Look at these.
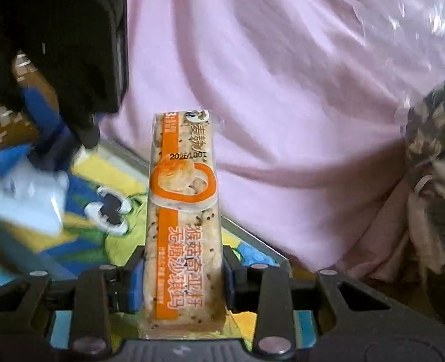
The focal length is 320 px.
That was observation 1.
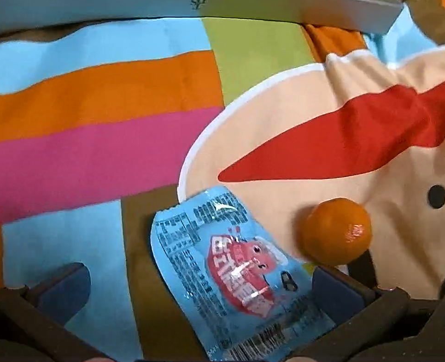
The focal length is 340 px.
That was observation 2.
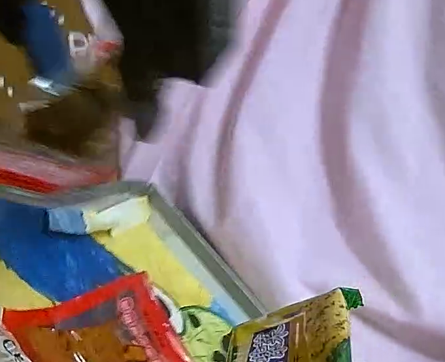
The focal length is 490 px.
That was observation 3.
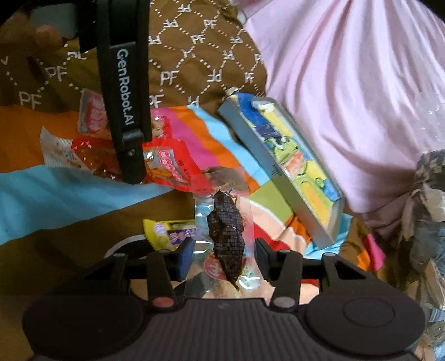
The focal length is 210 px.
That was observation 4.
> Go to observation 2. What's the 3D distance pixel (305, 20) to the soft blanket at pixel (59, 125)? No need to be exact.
About 8 inches
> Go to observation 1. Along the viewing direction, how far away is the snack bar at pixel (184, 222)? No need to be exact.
About 5 inches
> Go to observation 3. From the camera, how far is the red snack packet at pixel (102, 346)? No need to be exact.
About 10 inches
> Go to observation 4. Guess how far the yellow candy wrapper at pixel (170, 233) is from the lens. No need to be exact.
About 8 inches
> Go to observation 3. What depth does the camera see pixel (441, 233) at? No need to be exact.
About 17 inches
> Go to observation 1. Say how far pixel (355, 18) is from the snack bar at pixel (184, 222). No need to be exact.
About 22 inches
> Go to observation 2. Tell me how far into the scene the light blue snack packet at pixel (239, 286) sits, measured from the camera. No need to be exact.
About 6 inches
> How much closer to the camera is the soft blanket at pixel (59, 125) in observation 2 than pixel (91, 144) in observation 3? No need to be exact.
7 inches
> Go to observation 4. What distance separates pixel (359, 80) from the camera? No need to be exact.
About 18 inches
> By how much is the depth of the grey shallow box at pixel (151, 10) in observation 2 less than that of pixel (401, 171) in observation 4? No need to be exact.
11 inches
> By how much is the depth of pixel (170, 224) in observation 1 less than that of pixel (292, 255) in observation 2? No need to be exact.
2 inches
